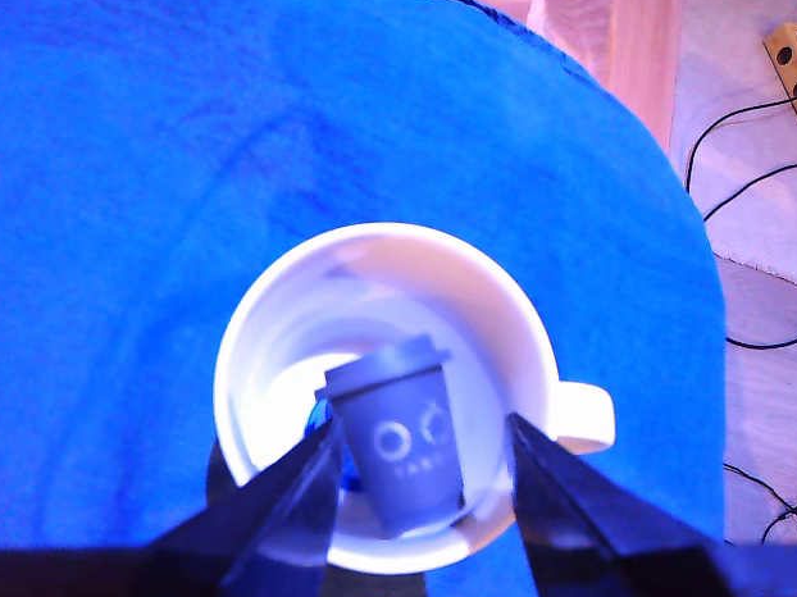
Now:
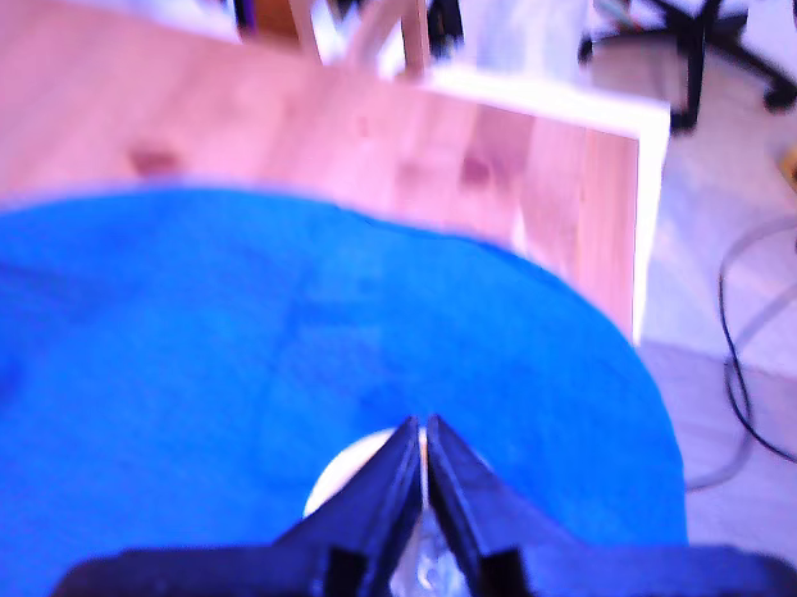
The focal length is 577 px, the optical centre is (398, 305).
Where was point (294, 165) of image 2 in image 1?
out of view
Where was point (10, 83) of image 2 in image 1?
out of view
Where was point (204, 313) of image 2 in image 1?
[80, 57]
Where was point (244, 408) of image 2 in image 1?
[140, 199]
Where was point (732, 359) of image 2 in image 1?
hidden
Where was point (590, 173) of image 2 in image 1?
out of view
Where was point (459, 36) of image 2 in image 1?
out of view
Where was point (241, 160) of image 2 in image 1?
out of view
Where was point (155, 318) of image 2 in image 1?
[4, 58]
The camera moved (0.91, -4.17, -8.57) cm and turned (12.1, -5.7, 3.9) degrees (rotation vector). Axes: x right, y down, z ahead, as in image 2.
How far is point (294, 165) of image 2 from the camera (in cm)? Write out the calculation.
In image 1: out of view, so can't triangulate
Depth ≈ 41.5 cm
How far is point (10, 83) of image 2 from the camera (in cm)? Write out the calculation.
In image 1: out of view, so can't triangulate
Depth ≈ 43.2 cm
